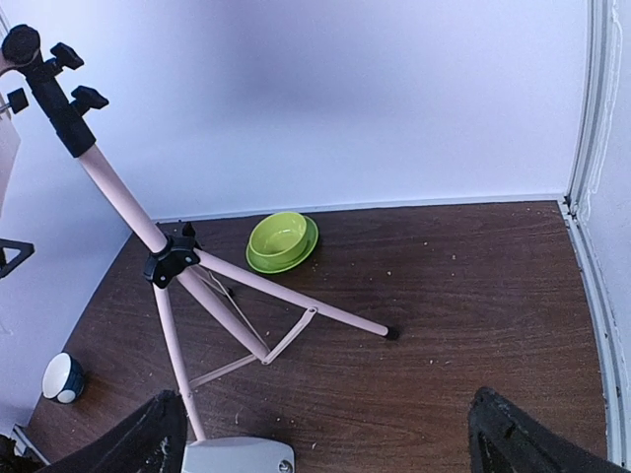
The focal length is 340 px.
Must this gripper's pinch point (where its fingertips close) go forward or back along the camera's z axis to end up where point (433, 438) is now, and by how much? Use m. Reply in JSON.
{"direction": "forward", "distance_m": 0.256}

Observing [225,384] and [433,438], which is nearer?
[433,438]

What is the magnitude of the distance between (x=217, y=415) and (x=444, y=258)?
1.466ft

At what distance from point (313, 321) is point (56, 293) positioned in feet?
2.366

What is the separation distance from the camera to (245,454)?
29.8 cm

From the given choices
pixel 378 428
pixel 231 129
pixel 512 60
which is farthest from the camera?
pixel 231 129

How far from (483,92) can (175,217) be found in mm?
824

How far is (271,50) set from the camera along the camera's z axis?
0.507 m

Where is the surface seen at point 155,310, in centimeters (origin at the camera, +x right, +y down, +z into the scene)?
(-35.7, 16.6, 65.2)

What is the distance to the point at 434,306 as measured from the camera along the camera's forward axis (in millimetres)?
480

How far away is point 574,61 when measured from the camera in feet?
1.221

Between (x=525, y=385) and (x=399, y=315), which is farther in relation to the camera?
(x=399, y=315)

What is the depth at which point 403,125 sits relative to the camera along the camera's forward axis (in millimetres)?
553

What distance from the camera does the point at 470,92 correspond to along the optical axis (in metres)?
0.473

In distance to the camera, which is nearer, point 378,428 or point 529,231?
point 378,428

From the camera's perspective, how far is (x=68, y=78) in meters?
0.616

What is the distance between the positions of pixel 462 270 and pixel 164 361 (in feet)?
1.824

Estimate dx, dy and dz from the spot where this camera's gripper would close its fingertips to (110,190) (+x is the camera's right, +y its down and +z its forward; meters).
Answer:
(-0.176, -0.091, 0.147)

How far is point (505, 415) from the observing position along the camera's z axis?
0.227 ft

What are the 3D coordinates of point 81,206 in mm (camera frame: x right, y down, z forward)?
(-692, -81, 796)

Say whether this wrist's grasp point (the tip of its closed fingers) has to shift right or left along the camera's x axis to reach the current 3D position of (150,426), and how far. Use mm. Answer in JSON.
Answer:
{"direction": "left", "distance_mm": 47}

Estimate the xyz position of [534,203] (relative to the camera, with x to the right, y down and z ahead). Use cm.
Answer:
(41.0, -5.9, 54.9)

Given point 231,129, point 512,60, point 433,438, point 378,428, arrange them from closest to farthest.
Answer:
point 433,438
point 378,428
point 512,60
point 231,129

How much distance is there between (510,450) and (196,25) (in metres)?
0.665

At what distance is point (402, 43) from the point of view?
45.0 cm

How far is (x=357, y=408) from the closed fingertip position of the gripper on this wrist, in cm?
36.6

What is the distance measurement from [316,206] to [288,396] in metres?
0.414
